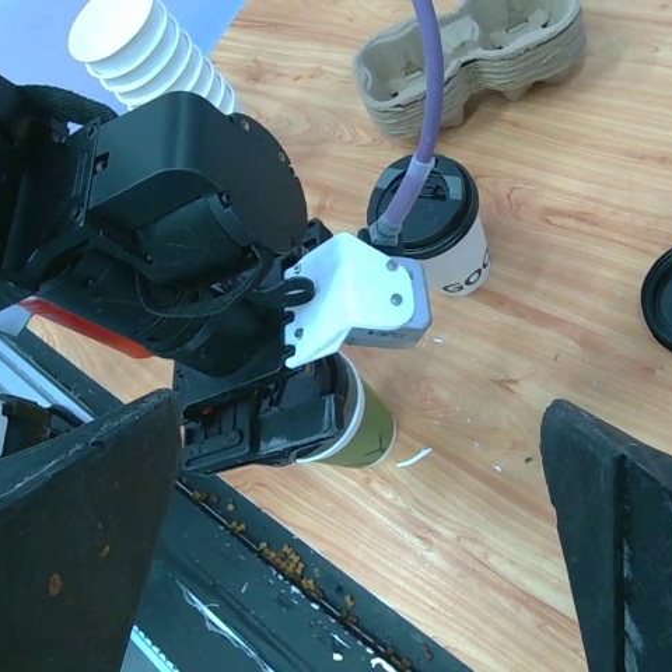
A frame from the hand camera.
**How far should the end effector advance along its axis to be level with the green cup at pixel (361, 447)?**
approx. 14.6 centimetres

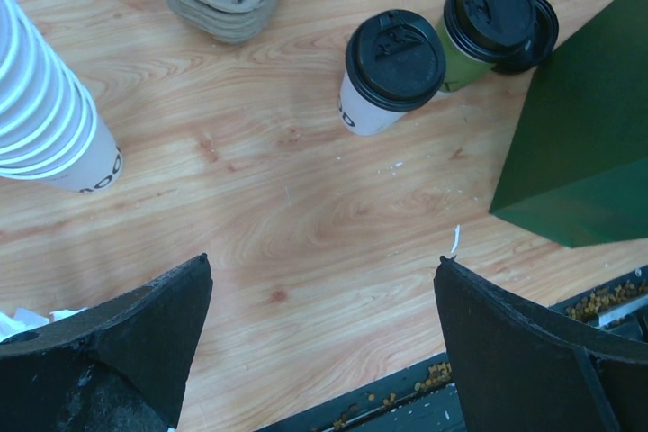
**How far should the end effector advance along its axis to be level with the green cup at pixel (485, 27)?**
approx. 27.3 centimetres

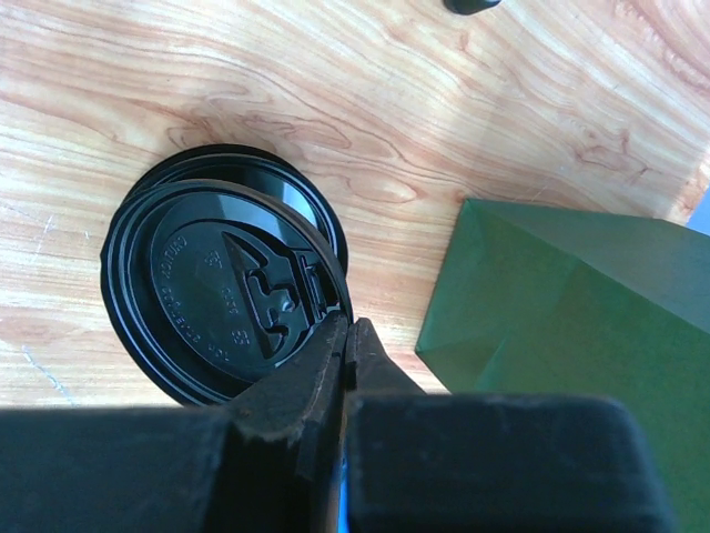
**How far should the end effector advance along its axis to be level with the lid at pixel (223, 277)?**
approx. 1.9 centimetres

